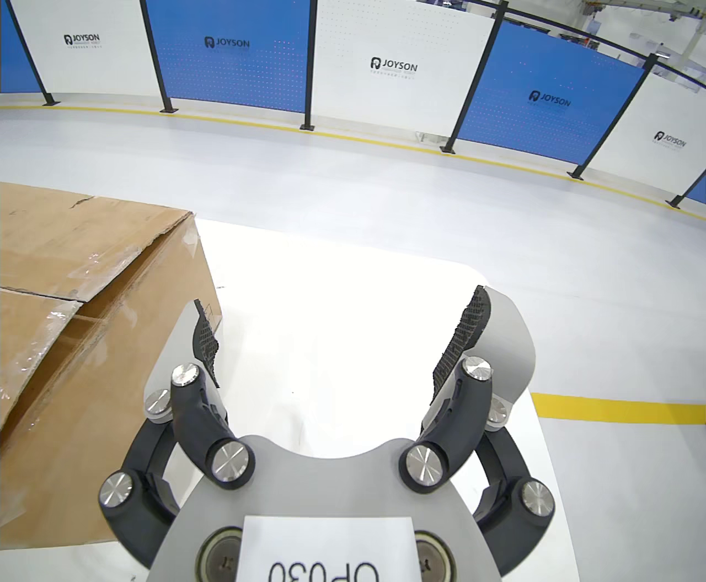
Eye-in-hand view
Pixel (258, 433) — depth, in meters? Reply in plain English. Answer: From the lens, pixel (258, 433) is about 0.267 m away.
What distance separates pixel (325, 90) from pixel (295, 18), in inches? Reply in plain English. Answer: Measured in 3D, the distance from pixel (325, 90) to pixel (295, 18) is 23.0 in.
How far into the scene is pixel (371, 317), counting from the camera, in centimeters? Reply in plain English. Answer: The camera is separated from pixel (371, 317) by 38.2 cm.
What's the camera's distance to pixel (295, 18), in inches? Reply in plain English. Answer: Relative to the camera, pixel (295, 18) sits at a depth of 81.1 in.
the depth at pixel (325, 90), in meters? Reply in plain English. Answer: The estimated depth of pixel (325, 90) from the camera is 2.450 m.
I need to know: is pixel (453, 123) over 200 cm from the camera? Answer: Yes.
